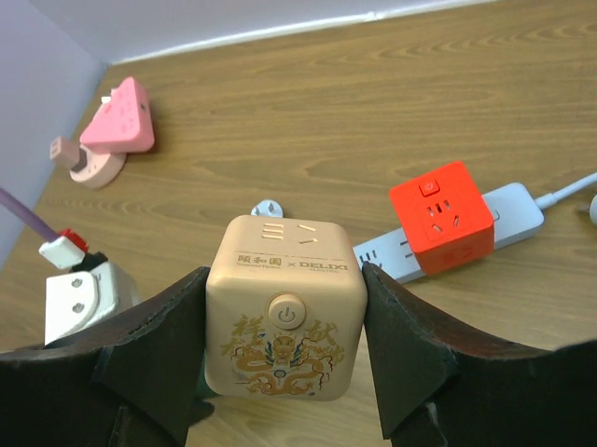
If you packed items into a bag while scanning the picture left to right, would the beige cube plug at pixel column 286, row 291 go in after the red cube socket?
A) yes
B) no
B)
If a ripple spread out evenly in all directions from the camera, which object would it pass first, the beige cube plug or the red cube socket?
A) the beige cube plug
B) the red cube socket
A)
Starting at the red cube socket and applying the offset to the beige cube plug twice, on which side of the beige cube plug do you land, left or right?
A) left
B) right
A)
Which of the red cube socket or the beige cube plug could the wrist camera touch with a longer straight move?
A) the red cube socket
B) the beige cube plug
A)
